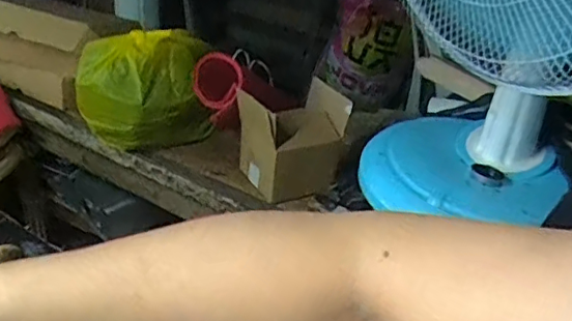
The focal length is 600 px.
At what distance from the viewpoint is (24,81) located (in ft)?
4.351

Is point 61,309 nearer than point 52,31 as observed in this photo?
Yes

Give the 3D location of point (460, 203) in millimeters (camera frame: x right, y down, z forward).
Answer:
(196, 48, 671)

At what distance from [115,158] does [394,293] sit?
1015 millimetres

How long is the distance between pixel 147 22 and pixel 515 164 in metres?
1.772

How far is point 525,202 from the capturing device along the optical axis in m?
0.686

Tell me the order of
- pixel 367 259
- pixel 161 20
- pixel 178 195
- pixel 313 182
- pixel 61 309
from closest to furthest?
pixel 367 259
pixel 61 309
pixel 313 182
pixel 178 195
pixel 161 20

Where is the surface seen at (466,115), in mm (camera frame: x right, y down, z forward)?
(264, -66, 872)

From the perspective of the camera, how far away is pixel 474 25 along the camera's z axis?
585 millimetres

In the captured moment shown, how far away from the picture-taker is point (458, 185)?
0.703 m

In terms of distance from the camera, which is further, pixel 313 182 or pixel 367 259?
pixel 313 182

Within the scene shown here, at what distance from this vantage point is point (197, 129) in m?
1.174

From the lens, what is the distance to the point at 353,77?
7.154 ft

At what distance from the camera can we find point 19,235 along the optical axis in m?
0.508

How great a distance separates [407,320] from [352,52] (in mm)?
2054

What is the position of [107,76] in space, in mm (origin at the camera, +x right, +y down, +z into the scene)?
(-308, -145, 1029)

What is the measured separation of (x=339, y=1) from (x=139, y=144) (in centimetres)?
142.6

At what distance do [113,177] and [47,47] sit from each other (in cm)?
29.5

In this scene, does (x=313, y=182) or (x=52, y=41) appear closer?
(x=313, y=182)

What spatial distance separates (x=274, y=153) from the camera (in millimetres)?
981

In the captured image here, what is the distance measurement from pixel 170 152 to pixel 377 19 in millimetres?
1182

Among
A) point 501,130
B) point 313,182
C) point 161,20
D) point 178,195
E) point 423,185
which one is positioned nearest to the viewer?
point 423,185

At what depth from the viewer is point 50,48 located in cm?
120.1
